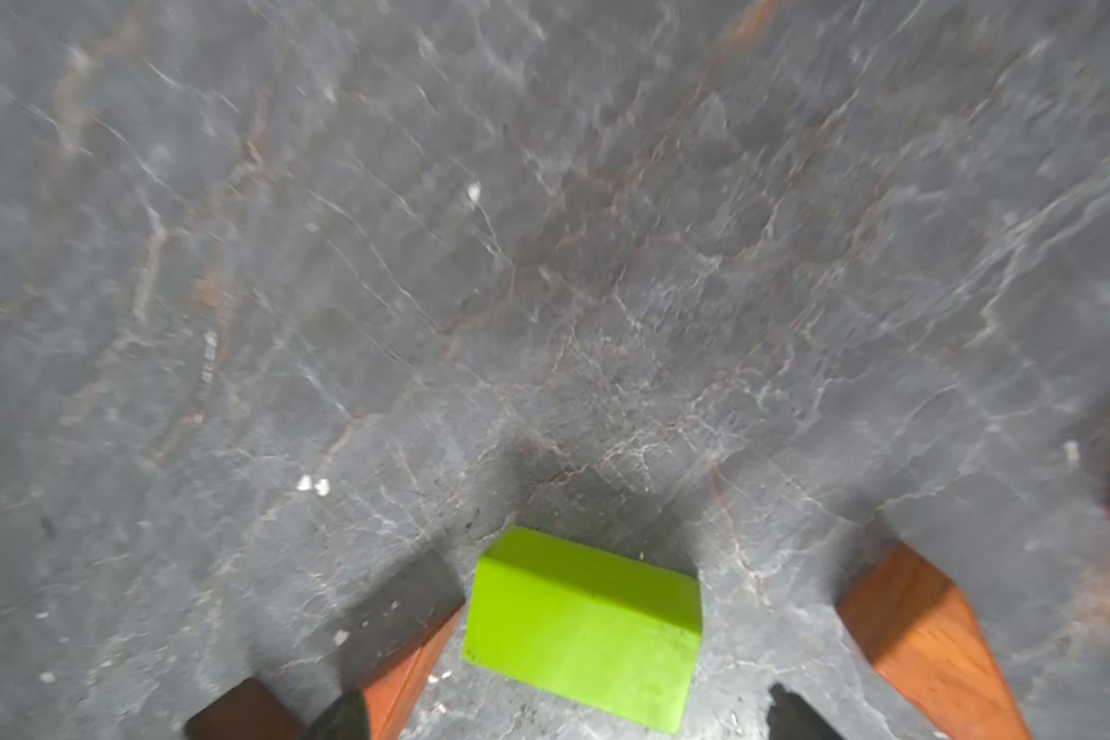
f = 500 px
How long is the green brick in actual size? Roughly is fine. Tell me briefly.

6 cm.

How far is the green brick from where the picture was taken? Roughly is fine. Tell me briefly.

Close to 13 cm.

